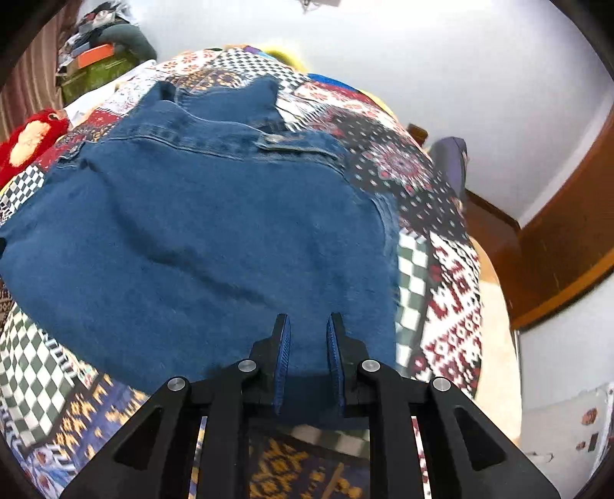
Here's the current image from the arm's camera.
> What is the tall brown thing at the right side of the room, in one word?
Door
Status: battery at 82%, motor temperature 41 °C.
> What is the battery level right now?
82%
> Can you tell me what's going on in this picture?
A black gripper is reaching toward a blue denim garment spread out on a patterned patchwork cloth in a room with pale walls.
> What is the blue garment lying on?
A colorful patchwork-patterned cloth
> How far off is the blue denim garment at [200, 230] from point [362, 91]? Use cm. A rough figure will do.
approximately 59 cm
